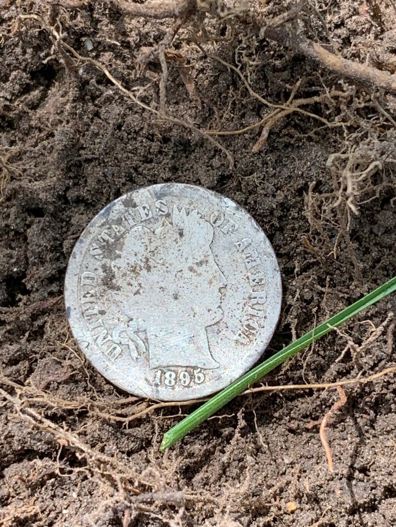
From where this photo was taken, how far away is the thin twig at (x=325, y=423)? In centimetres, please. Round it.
I'd estimate 6 centimetres.
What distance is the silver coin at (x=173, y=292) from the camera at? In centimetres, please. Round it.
Around 6 centimetres.
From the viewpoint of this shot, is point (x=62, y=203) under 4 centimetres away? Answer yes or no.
No.
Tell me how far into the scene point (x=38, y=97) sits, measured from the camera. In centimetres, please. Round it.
Looks like 6 centimetres.
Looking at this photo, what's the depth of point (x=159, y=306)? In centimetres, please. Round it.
6 centimetres, roughly.
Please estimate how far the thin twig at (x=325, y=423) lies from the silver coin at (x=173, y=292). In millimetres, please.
Somewhere around 16 millimetres.
